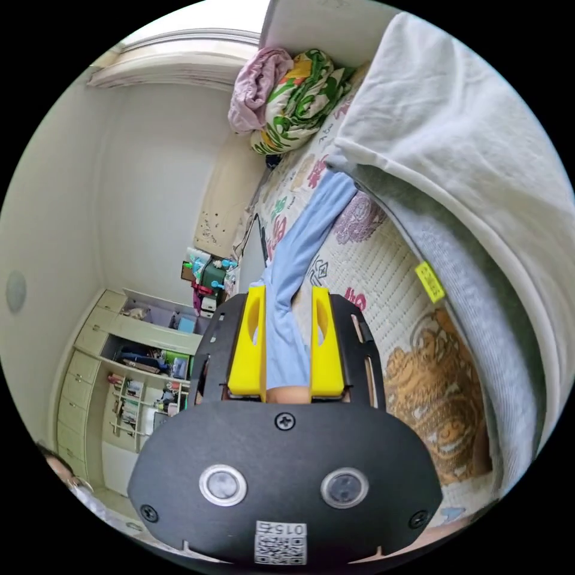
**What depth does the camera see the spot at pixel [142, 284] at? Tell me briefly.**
Its depth is about 501.2cm.

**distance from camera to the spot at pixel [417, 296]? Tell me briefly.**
That's 36.5cm.

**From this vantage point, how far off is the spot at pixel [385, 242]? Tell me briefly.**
48.6cm or so.

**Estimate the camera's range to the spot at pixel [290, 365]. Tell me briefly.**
I'd say 76.7cm.

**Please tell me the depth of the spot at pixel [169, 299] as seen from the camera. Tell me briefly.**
Depth: 566.0cm.

